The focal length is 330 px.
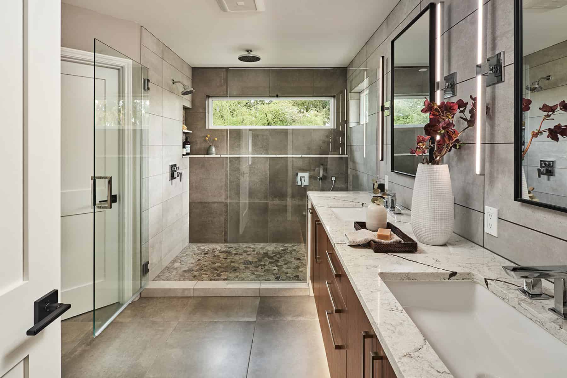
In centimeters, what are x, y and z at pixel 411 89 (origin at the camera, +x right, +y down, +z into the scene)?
(87, -68, 223)

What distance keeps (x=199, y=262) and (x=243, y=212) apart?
1145mm

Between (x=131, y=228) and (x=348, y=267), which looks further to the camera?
(x=131, y=228)

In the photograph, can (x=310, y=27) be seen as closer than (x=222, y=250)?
Yes

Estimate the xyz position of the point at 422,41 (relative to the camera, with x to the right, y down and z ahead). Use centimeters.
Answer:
(87, -92, 205)

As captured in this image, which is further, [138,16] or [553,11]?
[138,16]

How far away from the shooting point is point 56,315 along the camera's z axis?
2.79 ft

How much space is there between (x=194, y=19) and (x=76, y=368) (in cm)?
284

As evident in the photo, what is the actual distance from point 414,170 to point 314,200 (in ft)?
2.93

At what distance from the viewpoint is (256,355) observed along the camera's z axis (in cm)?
223

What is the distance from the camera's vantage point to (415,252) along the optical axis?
139 centimetres

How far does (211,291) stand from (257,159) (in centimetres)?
136

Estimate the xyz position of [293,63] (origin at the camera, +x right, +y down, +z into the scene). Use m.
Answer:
(0.13, -1.67, 4.37)

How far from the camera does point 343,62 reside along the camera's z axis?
4.30 m

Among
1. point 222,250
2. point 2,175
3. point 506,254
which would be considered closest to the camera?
point 2,175

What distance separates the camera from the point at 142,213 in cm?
303

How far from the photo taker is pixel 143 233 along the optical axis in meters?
3.21

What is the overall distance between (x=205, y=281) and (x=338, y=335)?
83.2 inches

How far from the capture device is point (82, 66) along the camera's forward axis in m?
2.69

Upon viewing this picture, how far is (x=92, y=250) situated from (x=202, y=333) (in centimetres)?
119

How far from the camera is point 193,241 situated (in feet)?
15.1

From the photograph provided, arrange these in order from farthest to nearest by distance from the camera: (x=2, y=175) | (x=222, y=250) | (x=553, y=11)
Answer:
(x=222, y=250)
(x=553, y=11)
(x=2, y=175)

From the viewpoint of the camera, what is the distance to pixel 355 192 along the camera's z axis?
3.31m
